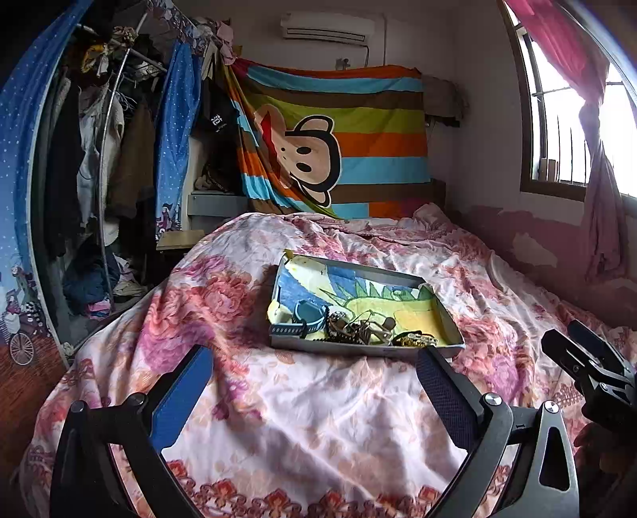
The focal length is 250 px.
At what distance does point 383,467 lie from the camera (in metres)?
0.172

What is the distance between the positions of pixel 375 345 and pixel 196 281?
380mm

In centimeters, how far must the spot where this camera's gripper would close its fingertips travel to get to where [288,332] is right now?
20.7

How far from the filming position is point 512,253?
1097mm

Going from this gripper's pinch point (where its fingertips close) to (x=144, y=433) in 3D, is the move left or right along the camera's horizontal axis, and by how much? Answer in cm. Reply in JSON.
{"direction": "left", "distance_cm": 4.9}

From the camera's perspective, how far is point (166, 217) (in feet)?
3.216

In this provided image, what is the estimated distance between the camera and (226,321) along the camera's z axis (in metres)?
0.399

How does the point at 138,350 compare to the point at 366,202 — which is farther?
the point at 366,202

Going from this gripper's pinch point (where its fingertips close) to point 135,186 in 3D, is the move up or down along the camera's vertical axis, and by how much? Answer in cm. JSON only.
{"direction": "up", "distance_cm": 40.5}

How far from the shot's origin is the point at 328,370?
1.097 feet

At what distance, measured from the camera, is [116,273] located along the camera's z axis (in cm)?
85.9

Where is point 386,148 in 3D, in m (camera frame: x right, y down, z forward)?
(0.542, -0.972, 1.602)

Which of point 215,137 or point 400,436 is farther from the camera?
point 215,137

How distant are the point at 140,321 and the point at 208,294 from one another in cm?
14.8

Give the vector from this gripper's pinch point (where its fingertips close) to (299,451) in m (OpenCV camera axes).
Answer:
(-0.014, 0.128, 0.058)

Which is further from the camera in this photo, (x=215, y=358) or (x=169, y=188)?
(x=169, y=188)

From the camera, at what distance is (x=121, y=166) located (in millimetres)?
654

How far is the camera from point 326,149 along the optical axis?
1.564 metres

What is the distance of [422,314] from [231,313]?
0.389 metres

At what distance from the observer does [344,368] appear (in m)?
0.341

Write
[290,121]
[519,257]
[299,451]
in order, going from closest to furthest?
[299,451], [519,257], [290,121]

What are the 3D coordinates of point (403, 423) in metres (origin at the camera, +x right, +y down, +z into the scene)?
(0.108, 0.176, 0.245)

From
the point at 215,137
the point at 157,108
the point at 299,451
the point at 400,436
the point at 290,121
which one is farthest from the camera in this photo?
the point at 290,121

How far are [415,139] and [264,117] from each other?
1.142 metres

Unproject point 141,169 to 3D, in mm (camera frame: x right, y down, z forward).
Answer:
(-724, -451, 767)

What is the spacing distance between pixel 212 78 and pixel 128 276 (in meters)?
1.285

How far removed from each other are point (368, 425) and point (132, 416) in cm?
26.5
